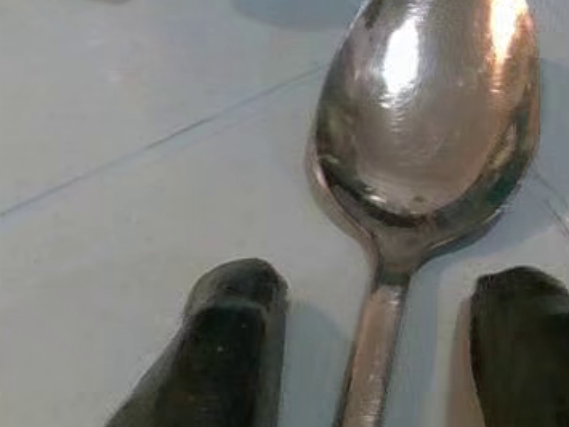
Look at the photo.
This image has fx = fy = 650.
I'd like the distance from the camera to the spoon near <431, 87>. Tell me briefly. Seen from the camera, the spoon near <431, 87> lies at a depth of 12.3 cm.
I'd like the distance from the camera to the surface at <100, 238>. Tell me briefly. Seen from the camera, the surface at <100, 238> lies at a depth of 11.8 cm.
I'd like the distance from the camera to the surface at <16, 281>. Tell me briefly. Seen from the camera, the surface at <16, 281> lies at a depth of 11.3 cm.
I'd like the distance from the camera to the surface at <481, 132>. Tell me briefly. Seen from the camera, the surface at <481, 132> lies at a depth of 11.9 cm.
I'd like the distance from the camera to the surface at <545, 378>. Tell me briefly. Seen from the camera, the surface at <545, 378> lies at a depth of 7.4 cm.
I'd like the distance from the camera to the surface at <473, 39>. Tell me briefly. Seen from the camera, the surface at <473, 39> lies at a depth of 12.3 cm.
